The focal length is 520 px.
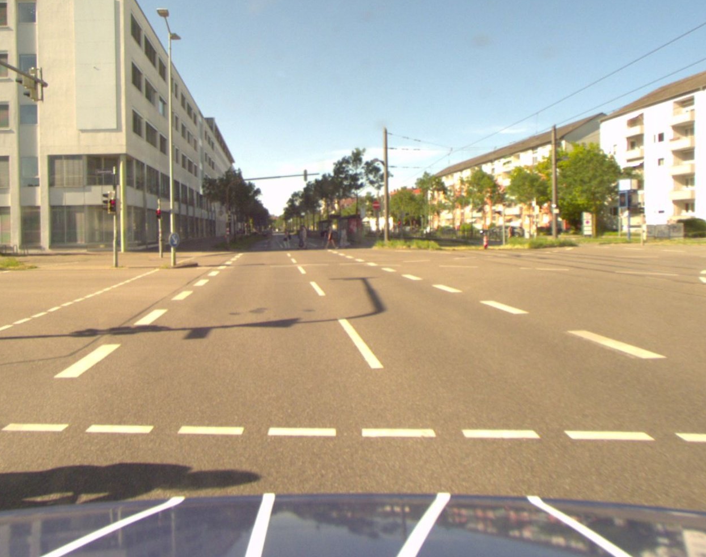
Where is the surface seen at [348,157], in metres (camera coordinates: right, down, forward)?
(-0.97, -11.93, 50.39)

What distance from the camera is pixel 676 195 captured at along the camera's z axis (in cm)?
6027

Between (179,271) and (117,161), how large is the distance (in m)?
23.8

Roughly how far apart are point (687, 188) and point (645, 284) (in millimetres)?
55239

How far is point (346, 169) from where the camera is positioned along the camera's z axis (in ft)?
167

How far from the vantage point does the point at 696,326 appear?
871cm

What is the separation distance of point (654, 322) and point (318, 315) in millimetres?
5313

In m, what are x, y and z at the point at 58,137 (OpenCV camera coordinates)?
(-20.36, -9.55, 31.81)

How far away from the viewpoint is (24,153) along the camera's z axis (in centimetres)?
3165

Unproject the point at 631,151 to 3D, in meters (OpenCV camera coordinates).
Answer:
(31.73, -15.33, 66.28)

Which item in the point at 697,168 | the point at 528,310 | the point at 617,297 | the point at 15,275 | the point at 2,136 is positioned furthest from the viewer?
the point at 697,168

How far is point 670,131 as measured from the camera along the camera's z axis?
2407 inches

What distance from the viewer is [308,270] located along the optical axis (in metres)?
19.6

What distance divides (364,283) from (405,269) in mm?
4734

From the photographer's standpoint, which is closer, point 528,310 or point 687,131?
point 528,310

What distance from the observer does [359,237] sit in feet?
154

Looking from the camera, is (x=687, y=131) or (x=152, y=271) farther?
(x=687, y=131)

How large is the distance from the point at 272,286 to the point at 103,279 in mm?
6497

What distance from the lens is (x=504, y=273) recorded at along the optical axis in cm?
1789

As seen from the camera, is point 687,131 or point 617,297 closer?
point 617,297

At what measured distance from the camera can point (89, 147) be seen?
106ft

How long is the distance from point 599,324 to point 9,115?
40323mm

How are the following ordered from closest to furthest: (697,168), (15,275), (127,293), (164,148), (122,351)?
(122,351)
(127,293)
(15,275)
(164,148)
(697,168)
